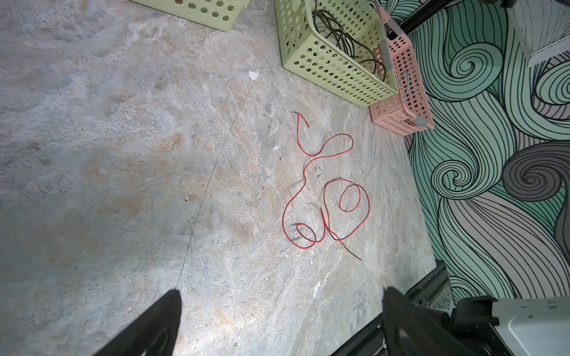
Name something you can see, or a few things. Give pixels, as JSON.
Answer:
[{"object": "loose red cable", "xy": [327, 197]}]

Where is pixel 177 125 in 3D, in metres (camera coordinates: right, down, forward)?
(-0.116, -0.061, 0.225)

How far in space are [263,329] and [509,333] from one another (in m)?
0.324

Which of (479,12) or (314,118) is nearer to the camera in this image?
(314,118)

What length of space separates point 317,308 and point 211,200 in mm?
208

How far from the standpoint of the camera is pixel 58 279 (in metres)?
0.148

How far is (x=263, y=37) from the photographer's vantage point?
0.345 metres

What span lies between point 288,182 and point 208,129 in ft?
0.435

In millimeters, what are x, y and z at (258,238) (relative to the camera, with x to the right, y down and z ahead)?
(-28, 65, 254)

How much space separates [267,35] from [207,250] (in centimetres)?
34.6

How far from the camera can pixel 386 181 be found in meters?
0.507

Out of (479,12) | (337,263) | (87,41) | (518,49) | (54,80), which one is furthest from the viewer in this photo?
(479,12)

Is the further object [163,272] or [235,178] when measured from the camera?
[235,178]

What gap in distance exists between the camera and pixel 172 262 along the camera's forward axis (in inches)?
7.60

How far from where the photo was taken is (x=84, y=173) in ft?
0.555

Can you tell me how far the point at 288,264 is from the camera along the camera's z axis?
0.274 m

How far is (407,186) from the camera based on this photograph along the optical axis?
0.583 meters

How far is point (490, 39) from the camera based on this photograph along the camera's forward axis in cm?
54.5
